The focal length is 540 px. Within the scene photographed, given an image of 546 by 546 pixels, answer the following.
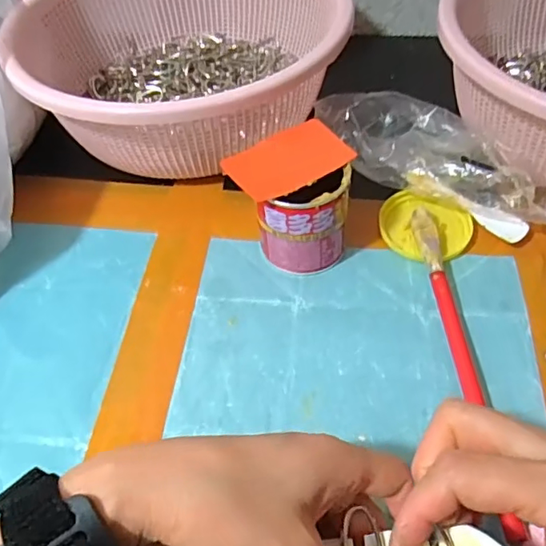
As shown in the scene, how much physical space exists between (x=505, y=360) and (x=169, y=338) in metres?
0.215

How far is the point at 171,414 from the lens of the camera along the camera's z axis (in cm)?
32.7

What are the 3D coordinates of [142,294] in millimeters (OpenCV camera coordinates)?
(-92, 15, 383)

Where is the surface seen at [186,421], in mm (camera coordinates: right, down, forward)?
(-52, 89, 323)

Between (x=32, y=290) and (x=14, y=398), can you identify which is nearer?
(x=14, y=398)

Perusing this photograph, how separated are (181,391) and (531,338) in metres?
0.223

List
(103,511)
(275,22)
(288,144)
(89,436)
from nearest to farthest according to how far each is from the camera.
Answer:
1. (103,511)
2. (89,436)
3. (288,144)
4. (275,22)

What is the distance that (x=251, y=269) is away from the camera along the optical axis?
395 millimetres

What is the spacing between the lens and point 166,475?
7.66 inches

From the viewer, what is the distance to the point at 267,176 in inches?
13.75

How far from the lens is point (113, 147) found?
0.440 m

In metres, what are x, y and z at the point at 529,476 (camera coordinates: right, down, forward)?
(0.094, 0.075, 0.198)

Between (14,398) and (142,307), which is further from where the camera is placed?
(142,307)

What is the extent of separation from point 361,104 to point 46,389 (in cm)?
31.0

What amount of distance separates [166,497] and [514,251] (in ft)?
0.998

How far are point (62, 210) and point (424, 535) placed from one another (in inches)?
14.31

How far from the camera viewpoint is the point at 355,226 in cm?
41.0

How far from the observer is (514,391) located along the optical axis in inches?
12.74

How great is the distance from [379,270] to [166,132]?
0.667 ft

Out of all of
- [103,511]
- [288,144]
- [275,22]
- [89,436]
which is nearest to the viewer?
[103,511]

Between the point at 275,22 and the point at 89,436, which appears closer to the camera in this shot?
the point at 89,436

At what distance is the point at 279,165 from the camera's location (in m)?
0.356

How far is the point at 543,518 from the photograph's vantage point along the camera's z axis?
195mm
